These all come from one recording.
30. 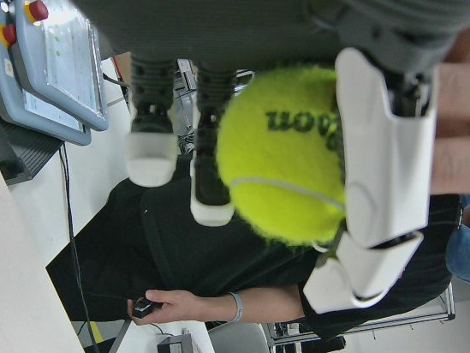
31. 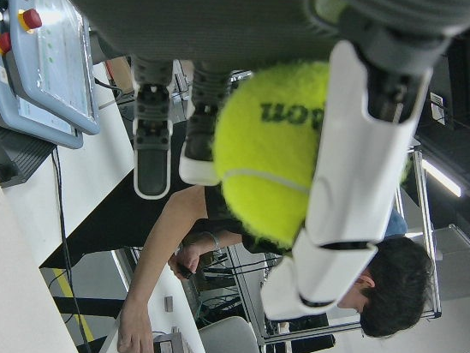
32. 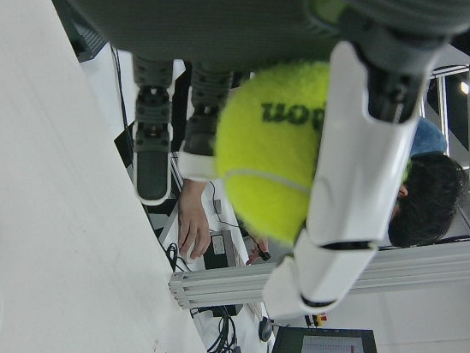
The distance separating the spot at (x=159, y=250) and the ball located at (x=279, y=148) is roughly six hundred thirty-one millimetres.
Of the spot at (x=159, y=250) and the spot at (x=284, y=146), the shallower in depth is the spot at (x=284, y=146).
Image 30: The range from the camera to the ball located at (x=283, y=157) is one hundred twenty-six millimetres.
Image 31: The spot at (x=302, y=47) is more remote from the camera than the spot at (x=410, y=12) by thirty-four millimetres.
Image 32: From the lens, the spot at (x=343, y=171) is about eighty-four millimetres away.
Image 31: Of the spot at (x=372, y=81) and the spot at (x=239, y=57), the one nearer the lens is the spot at (x=372, y=81).
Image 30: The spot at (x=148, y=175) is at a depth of one hundred eighty-six millimetres.
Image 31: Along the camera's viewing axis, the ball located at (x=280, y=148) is one hundred five millimetres out.
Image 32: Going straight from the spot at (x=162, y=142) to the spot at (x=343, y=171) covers one hundred sixteen millimetres.
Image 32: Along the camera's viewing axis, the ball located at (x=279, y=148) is one hundred one millimetres out.
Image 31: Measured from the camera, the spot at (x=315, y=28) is eighty-nine millimetres away.
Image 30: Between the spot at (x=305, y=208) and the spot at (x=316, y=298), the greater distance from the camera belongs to the spot at (x=316, y=298).
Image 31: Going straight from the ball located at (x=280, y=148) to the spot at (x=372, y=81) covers thirty-three millimetres.
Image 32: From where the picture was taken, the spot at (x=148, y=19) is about eighty-five millimetres away.
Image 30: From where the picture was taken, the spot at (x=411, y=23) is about seventy-six millimetres away.
